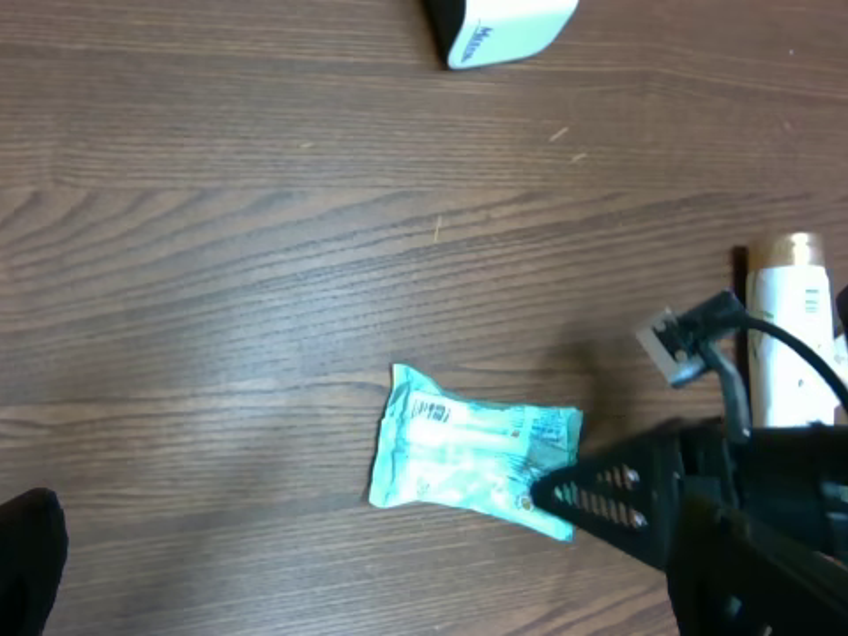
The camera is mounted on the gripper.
The gap between the jaw tips and the teal packet near (465, 451) is about 28.6 centimetres.
